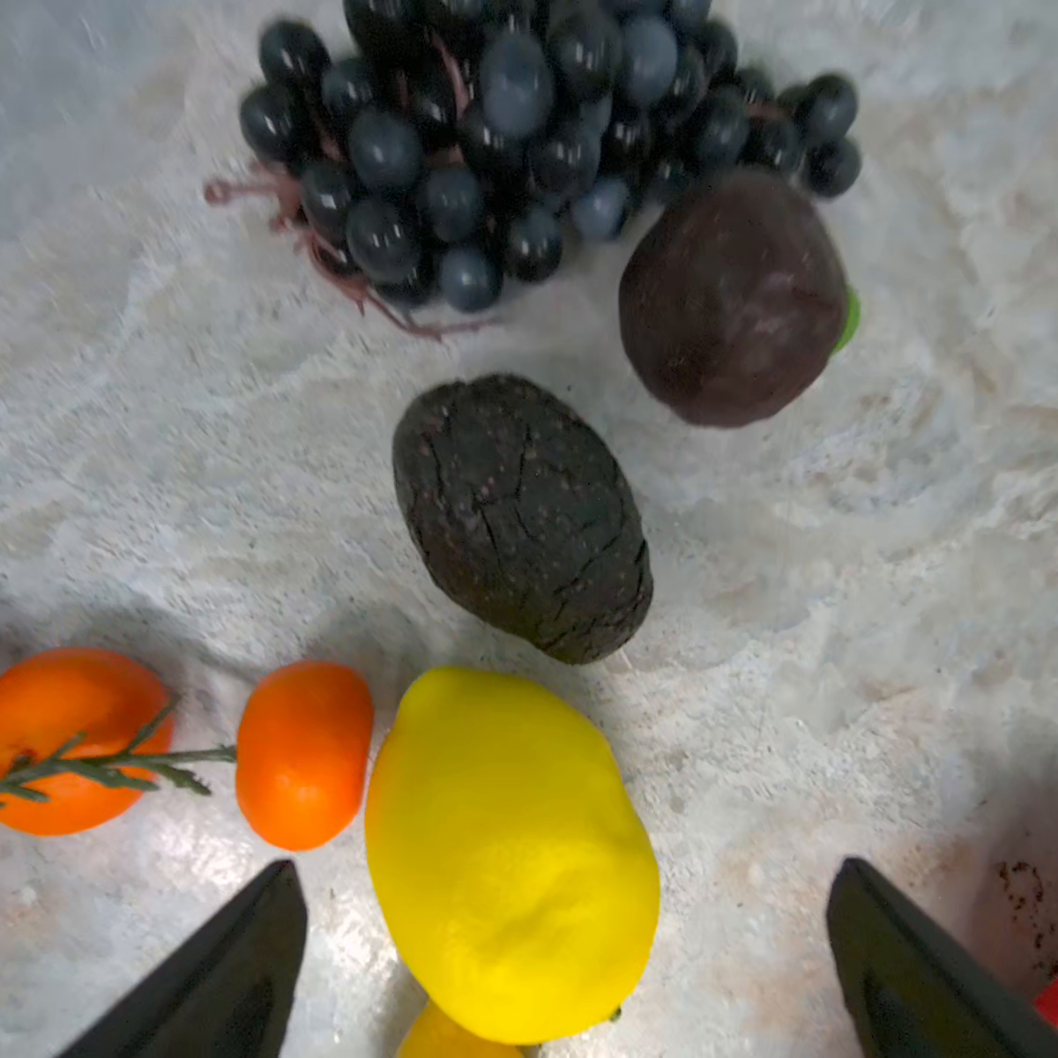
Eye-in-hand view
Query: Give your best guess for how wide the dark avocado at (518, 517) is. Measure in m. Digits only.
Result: 0.053
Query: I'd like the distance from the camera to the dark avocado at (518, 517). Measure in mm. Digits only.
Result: 134
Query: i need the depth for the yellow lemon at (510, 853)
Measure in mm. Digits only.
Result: 127
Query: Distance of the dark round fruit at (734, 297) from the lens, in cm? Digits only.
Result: 14.4
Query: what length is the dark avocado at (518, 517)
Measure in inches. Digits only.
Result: 3.0
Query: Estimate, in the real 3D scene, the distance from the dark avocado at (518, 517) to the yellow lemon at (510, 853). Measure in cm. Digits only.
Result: 6.8
